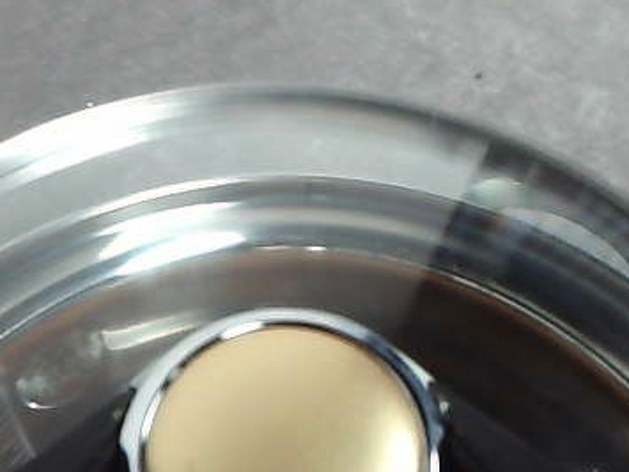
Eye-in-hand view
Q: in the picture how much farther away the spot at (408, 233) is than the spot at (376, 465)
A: about 80 mm
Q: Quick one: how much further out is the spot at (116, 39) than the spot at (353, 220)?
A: about 308 mm
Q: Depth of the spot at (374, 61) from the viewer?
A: about 494 mm
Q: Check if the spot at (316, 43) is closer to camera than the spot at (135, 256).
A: no
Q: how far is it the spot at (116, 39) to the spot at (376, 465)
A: about 439 mm
